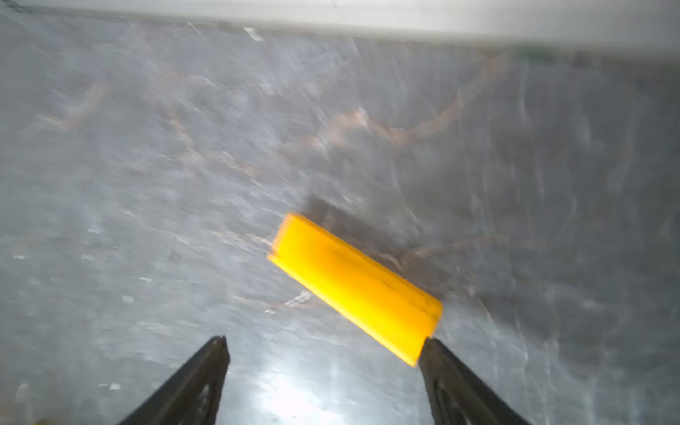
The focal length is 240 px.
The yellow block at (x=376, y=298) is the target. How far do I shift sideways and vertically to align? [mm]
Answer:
right 23, up 0
